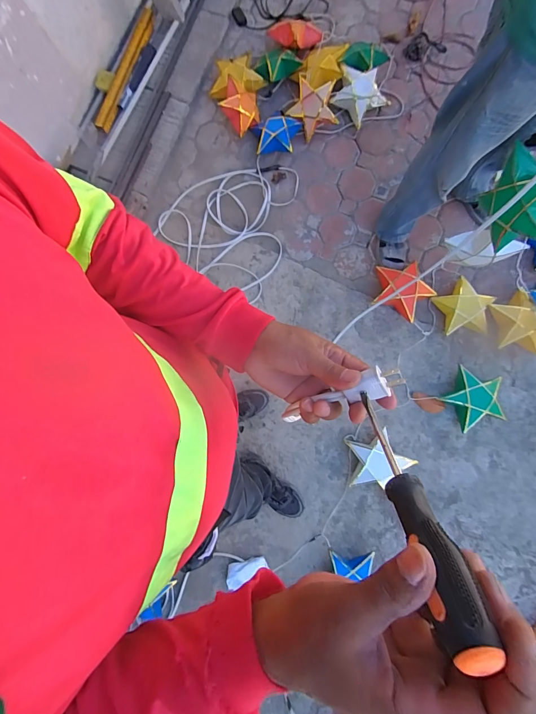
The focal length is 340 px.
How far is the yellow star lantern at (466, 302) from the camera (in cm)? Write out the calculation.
Endpoints: (430, 299), (494, 299)
Real span ~ 26.2 cm
Span in the image = 494 - 430 = 64 px
Depth = focal length * real span / span in the image = 340 * 26.2 / 64 = 139.2 cm
